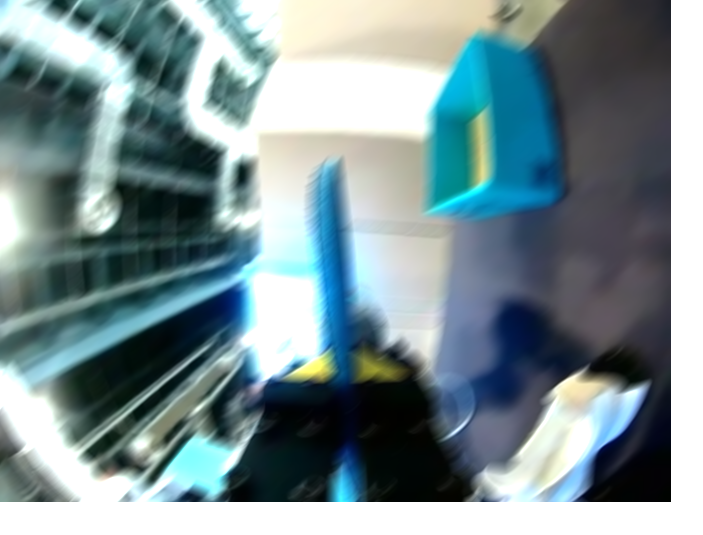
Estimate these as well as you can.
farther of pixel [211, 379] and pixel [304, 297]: pixel [211, 379]
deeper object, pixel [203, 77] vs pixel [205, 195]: pixel [205, 195]
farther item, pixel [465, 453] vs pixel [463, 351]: pixel [463, 351]
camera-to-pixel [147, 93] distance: 3.15 m
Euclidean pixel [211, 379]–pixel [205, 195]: 4.64 m
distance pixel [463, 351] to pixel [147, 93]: 5.25 m
